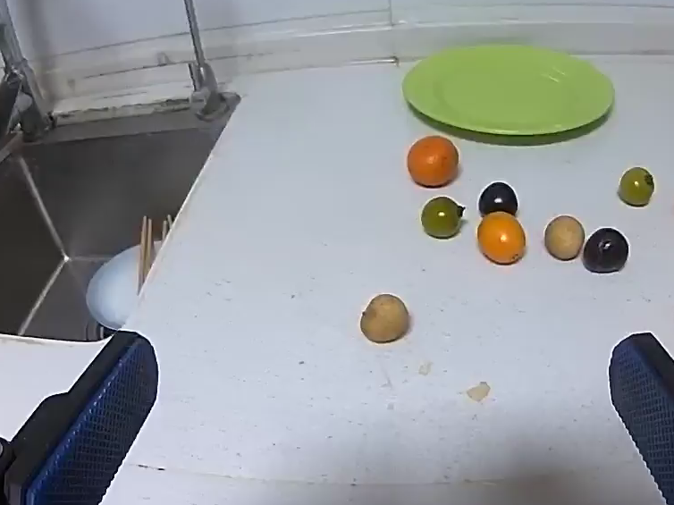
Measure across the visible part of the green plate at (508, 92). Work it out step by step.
Real size ≈ 21.5 cm
Edges: (402, 94), (614, 94)
Apparent size = 614 - 402 = 212 px
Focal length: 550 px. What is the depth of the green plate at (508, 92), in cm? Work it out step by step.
Distance from the camera = focal length * real size / apparent size = 550 * 21.5 / 212 = 55.8 cm
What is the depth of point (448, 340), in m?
0.303
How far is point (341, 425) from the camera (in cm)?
26.1
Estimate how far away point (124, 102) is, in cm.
66.3
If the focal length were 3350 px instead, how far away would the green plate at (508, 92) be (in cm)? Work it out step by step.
Distance from the camera = focal length * real size / apparent size = 3350 * 21.5 / 212 = 339.7 cm
